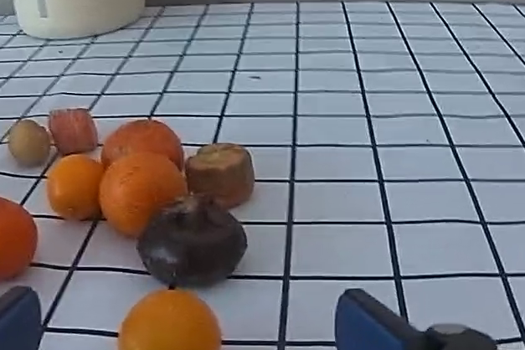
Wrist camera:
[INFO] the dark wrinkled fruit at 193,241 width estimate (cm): 4
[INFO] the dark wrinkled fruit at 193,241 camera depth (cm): 25
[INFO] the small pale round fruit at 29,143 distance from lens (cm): 36
